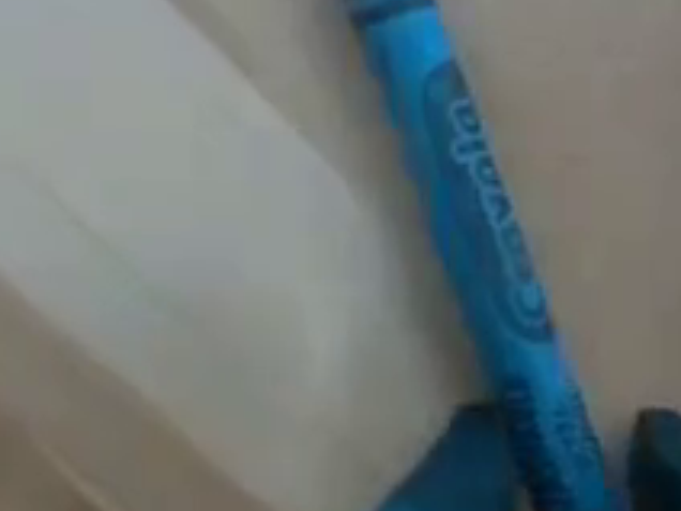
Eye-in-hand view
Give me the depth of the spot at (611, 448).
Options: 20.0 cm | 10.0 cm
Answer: 10.0 cm
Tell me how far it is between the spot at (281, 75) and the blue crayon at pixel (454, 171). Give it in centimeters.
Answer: 2.0 cm.
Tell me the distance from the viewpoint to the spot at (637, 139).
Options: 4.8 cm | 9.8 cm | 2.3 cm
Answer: 9.8 cm
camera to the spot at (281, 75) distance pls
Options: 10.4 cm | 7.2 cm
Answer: 10.4 cm
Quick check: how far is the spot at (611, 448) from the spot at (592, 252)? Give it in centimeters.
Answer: 2.0 cm.
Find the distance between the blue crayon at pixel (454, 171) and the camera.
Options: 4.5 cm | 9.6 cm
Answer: 9.6 cm
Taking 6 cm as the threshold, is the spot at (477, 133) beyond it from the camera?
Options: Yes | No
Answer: Yes
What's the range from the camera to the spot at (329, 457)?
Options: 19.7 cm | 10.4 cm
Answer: 10.4 cm
